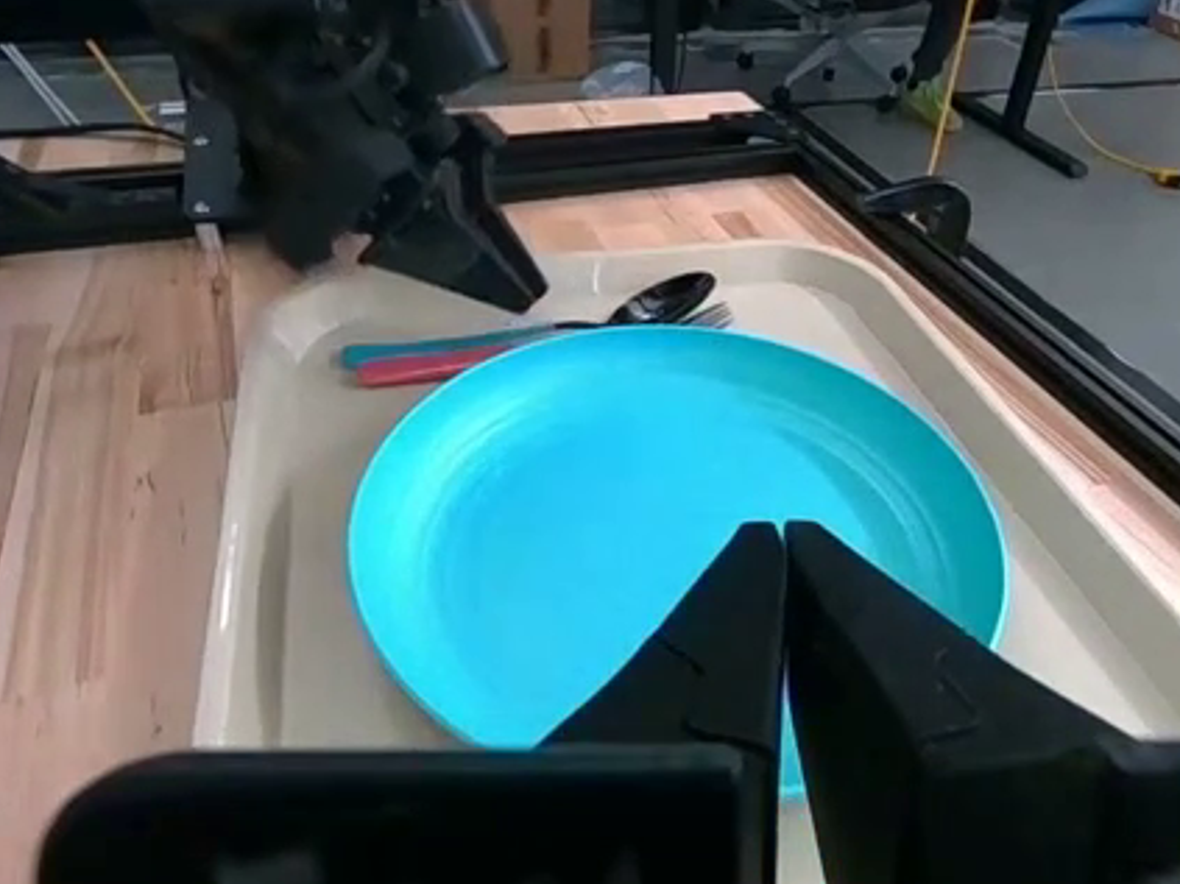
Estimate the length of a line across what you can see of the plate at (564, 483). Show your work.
Actual span: about 24.8 cm
Edge pixels: (351, 583), (959, 451)
Span in pixels = sqrt((959 - 351)^2 + (583 - 451)^2) = 622 px
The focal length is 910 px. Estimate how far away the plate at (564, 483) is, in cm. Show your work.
Distance from the camera = focal length * actual span / span in pixels = 910 * 24.8 / 622 = 36.3 cm
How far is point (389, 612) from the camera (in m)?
0.31
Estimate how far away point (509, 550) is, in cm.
36.1
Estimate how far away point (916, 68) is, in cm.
312.2
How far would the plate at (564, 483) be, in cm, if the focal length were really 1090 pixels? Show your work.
Distance from the camera = focal length * actual span / span in pixels = 1090 * 24.8 / 622 = 43.5 cm
